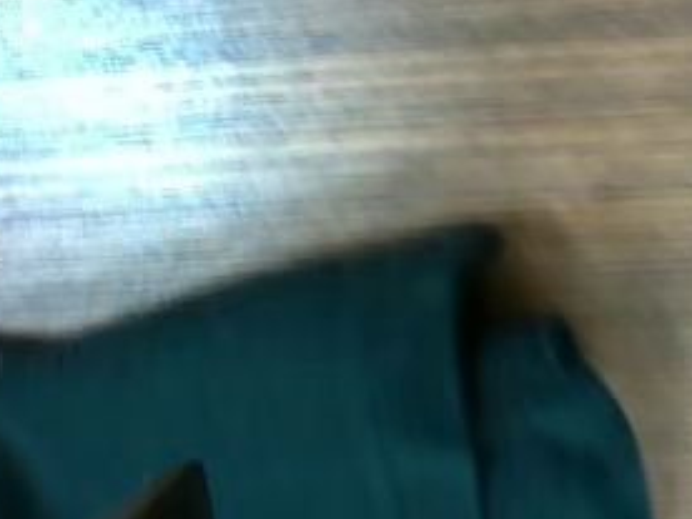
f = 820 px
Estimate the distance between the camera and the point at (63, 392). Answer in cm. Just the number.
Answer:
16.1
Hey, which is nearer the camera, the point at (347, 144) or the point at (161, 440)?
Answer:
point at (347, 144)
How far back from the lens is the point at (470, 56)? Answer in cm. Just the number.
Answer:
12.3
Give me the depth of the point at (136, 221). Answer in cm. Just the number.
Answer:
14.8
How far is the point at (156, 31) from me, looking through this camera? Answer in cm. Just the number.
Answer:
13.6
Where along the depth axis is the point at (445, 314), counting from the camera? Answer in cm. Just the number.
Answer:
13.4
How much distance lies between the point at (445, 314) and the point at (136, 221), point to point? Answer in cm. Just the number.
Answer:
5.5
